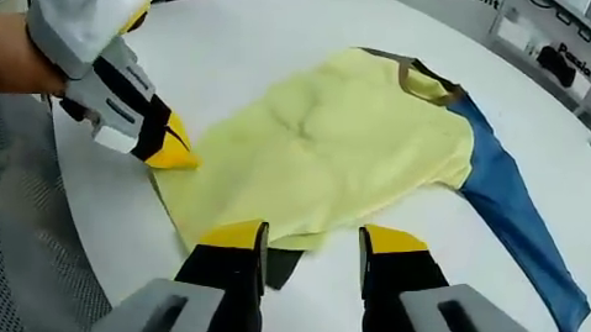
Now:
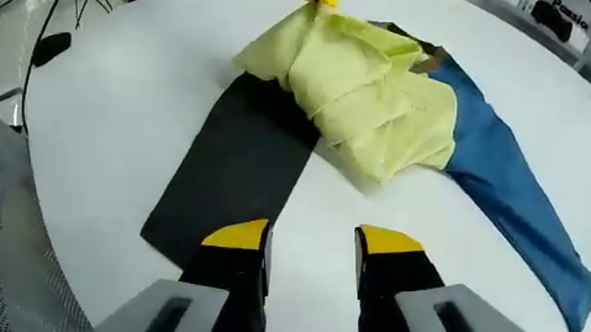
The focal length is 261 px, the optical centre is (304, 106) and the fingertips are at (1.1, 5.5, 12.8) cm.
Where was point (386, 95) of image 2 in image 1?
[408, 120]
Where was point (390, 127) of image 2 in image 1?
[411, 148]
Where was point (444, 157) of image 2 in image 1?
[461, 178]
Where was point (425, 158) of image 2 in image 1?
[445, 178]
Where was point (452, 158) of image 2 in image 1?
[467, 179]
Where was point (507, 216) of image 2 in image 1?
[510, 232]
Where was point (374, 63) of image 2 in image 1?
[398, 92]
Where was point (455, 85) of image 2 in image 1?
[471, 119]
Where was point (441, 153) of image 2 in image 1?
[458, 174]
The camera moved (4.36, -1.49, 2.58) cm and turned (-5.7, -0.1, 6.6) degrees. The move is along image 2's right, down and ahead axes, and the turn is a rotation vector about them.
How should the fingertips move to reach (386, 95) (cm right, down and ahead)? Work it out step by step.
Same point in image 1: (408, 120)
Lens distortion: too large to triangulate
Estimated depth ≈ 26.8 cm
Right of the camera ≈ 8.7 cm
Down from the camera ≈ -1.2 cm
Offset = (right, down, depth) - fingertips = (8.7, -1.2, 26.8) - (1.1, 5.5, 12.8) = (7.6, -6.7, 14.0) cm
Between the fingers? no
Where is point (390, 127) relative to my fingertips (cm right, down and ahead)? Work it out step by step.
Same point in image 1: (411, 148)
Lens distortion: too large to triangulate
Estimated depth ≈ 23.6 cm
Right of the camera ≈ 8.1 cm
Down from the camera ≈ 2.0 cm
Offset = (right, down, depth) - fingertips = (8.1, 2.0, 23.6) - (1.1, 5.5, 12.8) = (7.0, -3.5, 10.8) cm
Between the fingers? no
